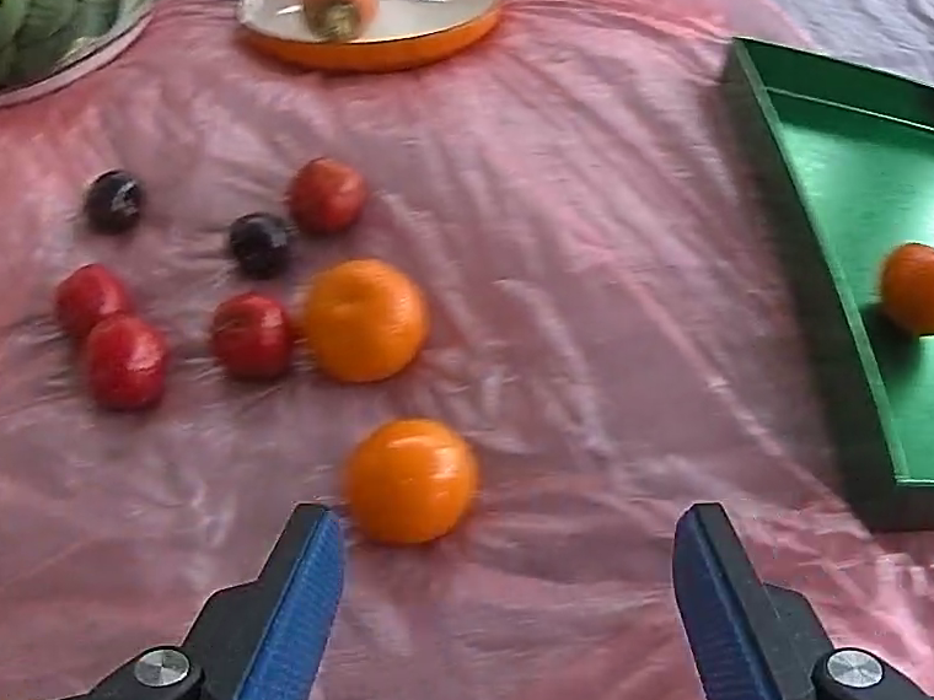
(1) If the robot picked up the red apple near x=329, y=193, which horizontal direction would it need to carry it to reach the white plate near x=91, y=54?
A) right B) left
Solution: B) left
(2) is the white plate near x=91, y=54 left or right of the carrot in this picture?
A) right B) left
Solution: B) left
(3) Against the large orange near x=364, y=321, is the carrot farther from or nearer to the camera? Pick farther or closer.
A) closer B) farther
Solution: B) farther
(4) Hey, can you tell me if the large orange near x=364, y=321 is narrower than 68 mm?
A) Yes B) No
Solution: A) Yes
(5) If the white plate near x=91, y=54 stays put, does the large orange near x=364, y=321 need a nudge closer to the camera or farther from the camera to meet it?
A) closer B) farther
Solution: B) farther
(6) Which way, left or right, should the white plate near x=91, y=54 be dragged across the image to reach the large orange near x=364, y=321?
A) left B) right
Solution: B) right
